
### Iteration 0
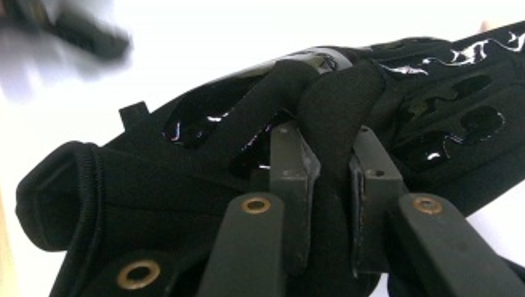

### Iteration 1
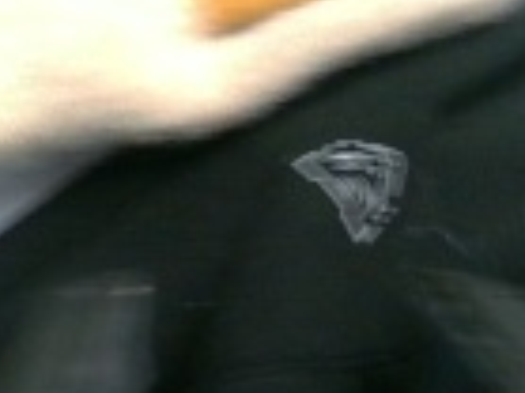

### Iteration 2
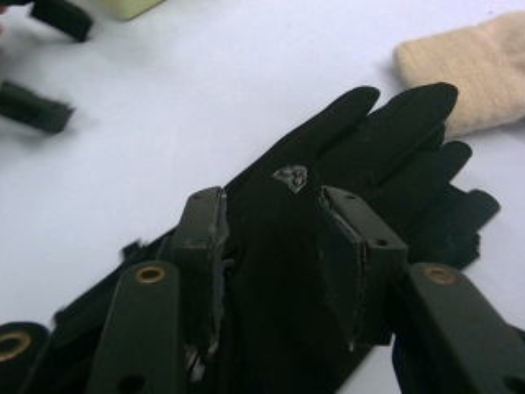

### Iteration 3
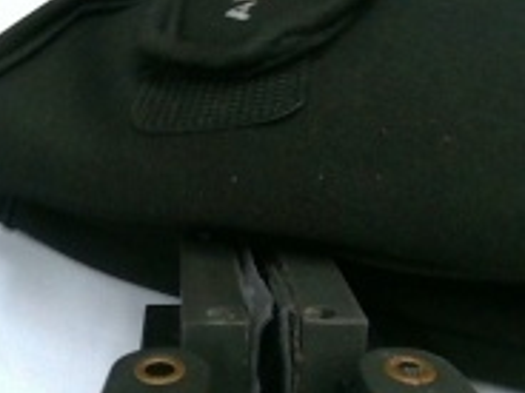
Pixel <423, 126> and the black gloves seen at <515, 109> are 0.012 m apart.
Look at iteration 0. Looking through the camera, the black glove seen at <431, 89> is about 0.127 m away.
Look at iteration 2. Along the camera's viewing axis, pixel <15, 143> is 0.217 m out.
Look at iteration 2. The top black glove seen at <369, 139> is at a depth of 0.199 m.
